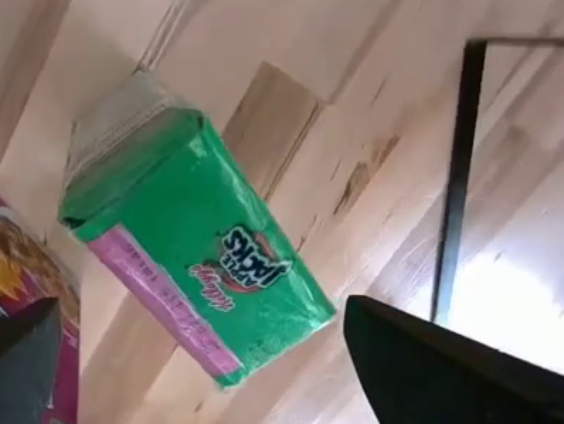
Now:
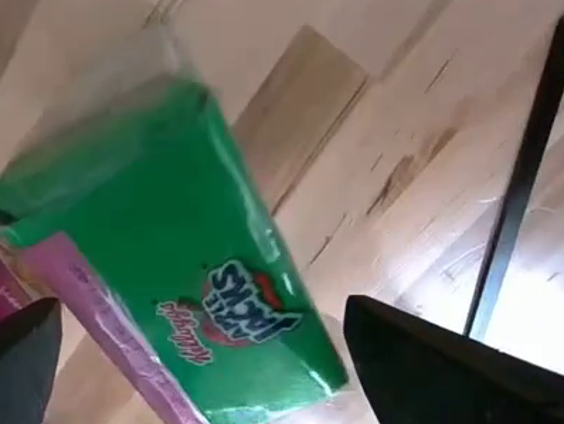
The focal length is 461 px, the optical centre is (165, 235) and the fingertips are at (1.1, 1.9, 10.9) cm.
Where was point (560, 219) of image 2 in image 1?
[494, 207]
